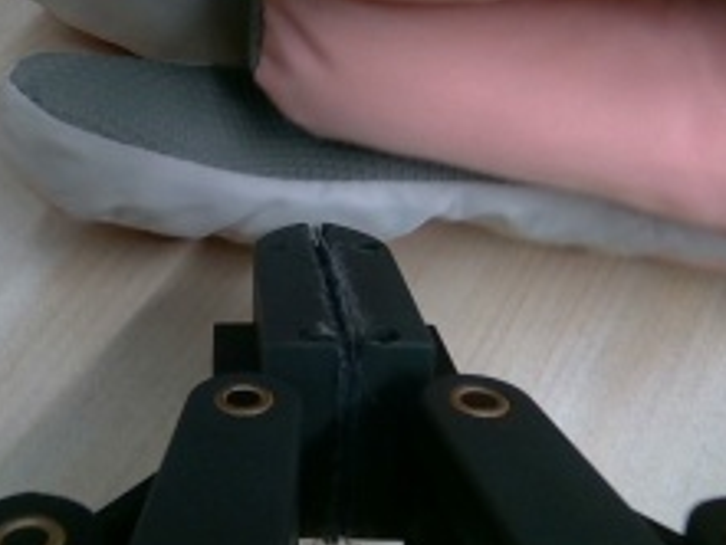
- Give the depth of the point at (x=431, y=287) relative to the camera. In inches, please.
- 5.2 in
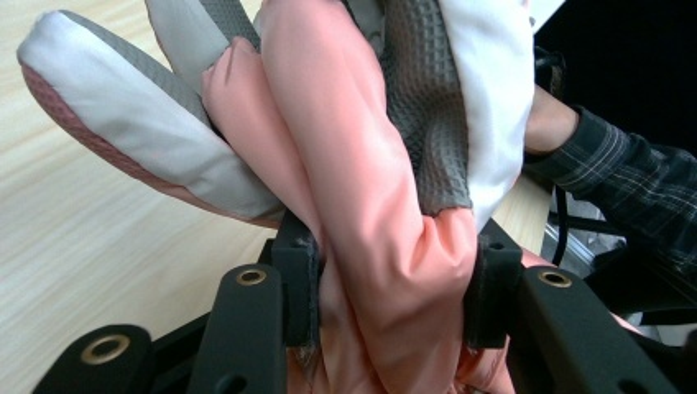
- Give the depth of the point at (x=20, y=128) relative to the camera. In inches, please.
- 8.3 in
